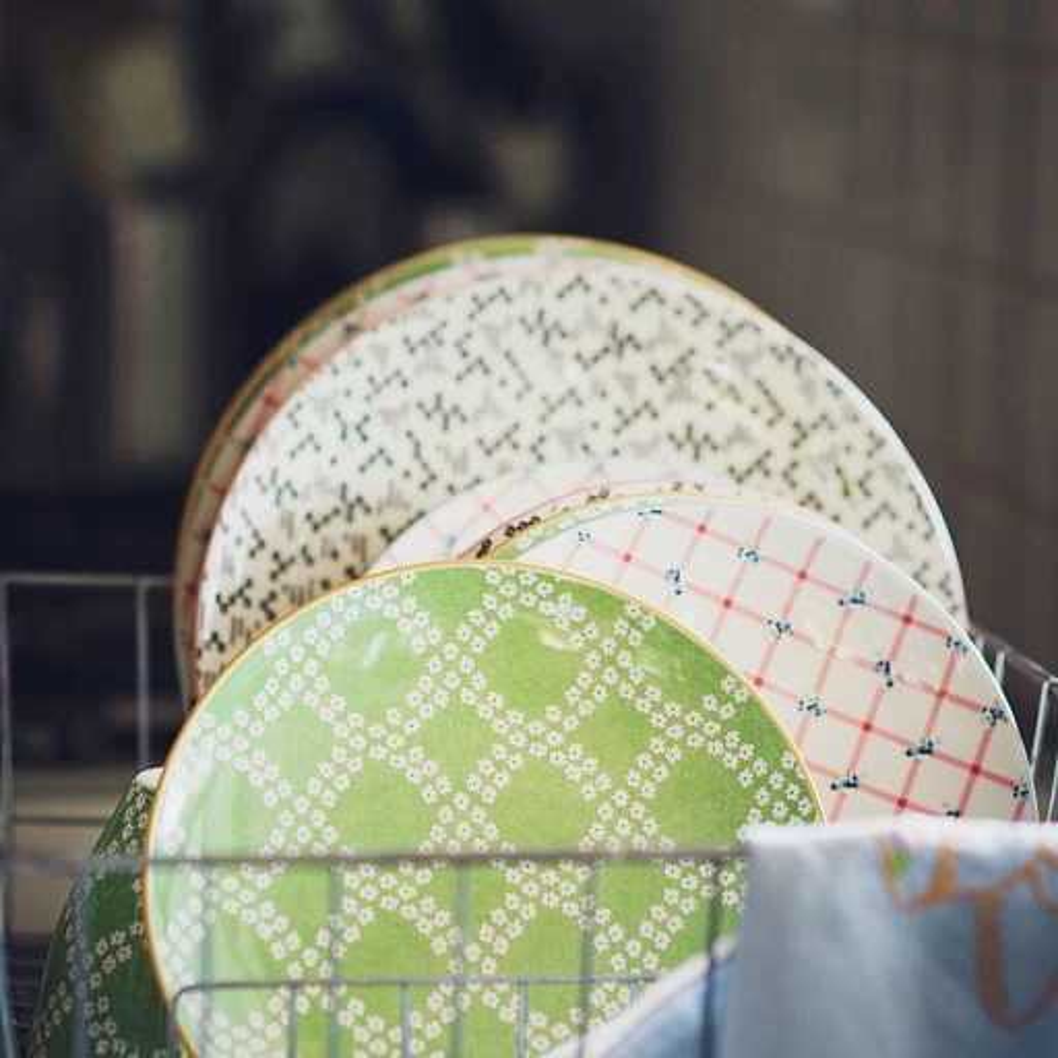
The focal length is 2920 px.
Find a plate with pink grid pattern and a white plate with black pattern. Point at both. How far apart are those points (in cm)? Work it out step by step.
Plate with pink grid pattern: pixel (815, 647), depth ≈ 88.3 cm
White plate with black pattern: pixel (548, 412), depth ≈ 98.5 cm
Offset across the image ≈ 11.0 cm
Depth offset = 98.5 - 88.3 = 10.2 cm
Total distance = √(offset across the image² + depth offset²) = √(11.0² + 10.2²) = 15.0 cm
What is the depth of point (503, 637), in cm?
82.2
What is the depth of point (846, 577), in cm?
88.5
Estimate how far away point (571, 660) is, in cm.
82.3
